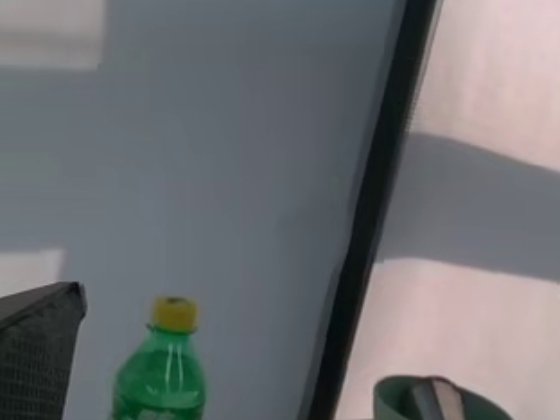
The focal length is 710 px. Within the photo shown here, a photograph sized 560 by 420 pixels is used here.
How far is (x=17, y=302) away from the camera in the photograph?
0.092 metres

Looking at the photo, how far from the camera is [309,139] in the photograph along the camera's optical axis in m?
0.885

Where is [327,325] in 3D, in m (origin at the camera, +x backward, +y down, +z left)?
(-0.977, 0.160, -0.065)

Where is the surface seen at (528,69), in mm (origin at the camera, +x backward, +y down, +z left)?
(-980, -191, -337)

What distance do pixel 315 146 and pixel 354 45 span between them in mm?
130

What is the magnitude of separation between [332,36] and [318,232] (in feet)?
0.805

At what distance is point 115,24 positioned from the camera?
0.723 metres

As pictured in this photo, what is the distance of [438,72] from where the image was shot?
917mm

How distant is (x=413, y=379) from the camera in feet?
2.335

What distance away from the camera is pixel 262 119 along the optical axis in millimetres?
843

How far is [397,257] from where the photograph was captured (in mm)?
976

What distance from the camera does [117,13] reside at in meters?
0.721

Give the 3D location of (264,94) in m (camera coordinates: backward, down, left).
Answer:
(-0.836, -0.134, 0.018)

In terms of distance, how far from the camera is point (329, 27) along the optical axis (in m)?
0.857

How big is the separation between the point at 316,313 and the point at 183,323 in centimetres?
52.4

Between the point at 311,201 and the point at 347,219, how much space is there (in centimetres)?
6.5

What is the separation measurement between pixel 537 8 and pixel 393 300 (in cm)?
43.5

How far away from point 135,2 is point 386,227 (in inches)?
17.07
